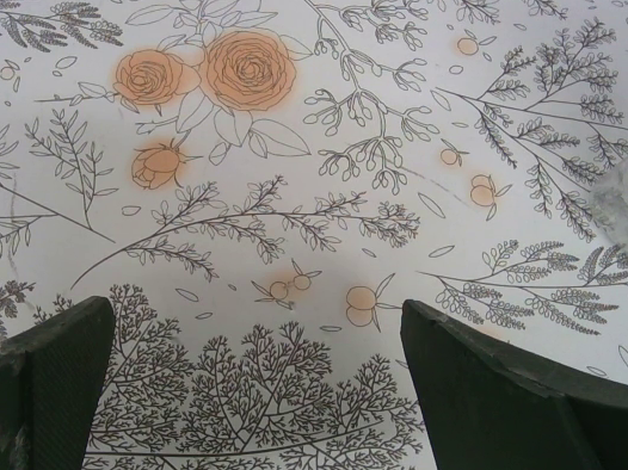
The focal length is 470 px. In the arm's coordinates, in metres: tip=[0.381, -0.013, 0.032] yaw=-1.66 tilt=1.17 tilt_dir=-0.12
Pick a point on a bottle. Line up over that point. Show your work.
Bottle: pixel (615, 193)
Where the gripper would land: (251, 318)
Offset right in the picture ≈ 0.137 m
Offset up in the picture ≈ 0.045 m
Picture right, in the arm's axes = (cos(yaw), sin(yaw)) = (cos(-1.66), sin(-1.66)) = (-0.089, -0.996)
Picture up, in the arm's axes = (-sin(yaw), cos(yaw)) = (0.996, -0.089)
Move = offset right * picture right + offset up * picture up = 0.137 * (-0.089, -0.996) + 0.045 * (0.996, -0.089) = (0.033, -0.140) m
Goal = tip + move = (0.381, -0.013) + (0.033, -0.140) = (0.414, -0.153) m
Length of the move = sqrt(0.033^2 + (-0.140)^2) = 0.144 m
Lined up before the move (within 0.02 m)? 0.144 >= 0.02, so no
